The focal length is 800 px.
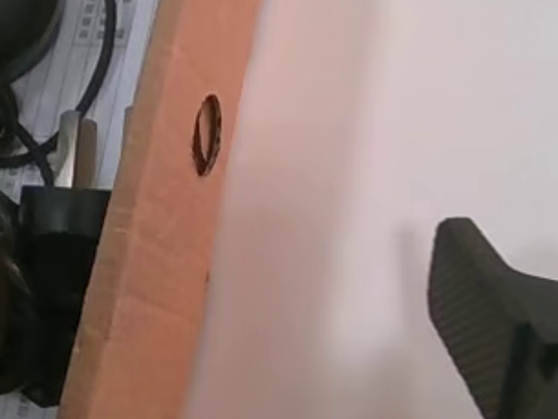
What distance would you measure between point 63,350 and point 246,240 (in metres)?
0.053

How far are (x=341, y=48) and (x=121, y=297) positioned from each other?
0.308ft

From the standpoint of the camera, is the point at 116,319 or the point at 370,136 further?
the point at 370,136

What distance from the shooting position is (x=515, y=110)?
0.195m

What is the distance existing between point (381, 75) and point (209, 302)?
0.071 metres

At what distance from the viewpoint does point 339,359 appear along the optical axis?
0.191 meters

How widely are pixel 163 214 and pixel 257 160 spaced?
0.156ft

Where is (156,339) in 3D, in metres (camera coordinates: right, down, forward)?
(-0.027, 0.028, 0.169)

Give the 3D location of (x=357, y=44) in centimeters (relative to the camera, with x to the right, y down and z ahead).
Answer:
(1.9, -4.1, 20.6)

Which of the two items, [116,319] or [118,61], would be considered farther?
[118,61]

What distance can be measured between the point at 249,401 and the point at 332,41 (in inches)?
3.64

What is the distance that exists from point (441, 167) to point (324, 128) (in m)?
0.030

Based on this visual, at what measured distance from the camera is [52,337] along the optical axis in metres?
0.177

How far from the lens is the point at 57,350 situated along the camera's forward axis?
17.8cm

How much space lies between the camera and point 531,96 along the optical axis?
0.639ft

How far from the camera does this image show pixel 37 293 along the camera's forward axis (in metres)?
0.174

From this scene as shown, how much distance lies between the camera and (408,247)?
19.3 cm

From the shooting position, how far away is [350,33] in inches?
8.13

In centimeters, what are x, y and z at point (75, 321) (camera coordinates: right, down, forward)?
(-4.6, 2.5, 17.8)

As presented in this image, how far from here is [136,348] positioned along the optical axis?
159 millimetres
